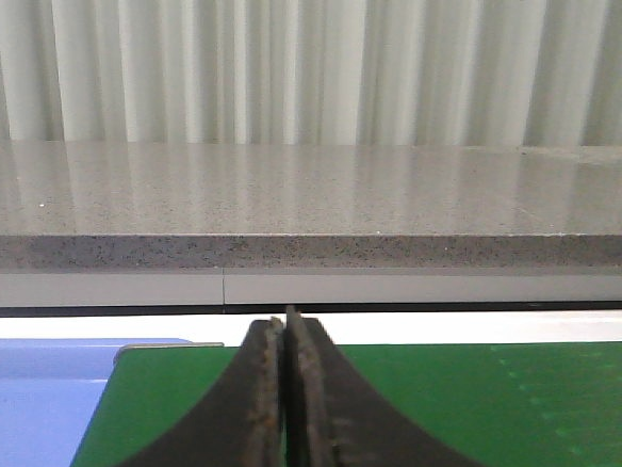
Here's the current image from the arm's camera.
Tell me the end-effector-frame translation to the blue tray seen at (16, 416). 205 mm to the left, 208 mm down and 246 mm forward
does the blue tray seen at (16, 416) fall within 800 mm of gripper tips yes
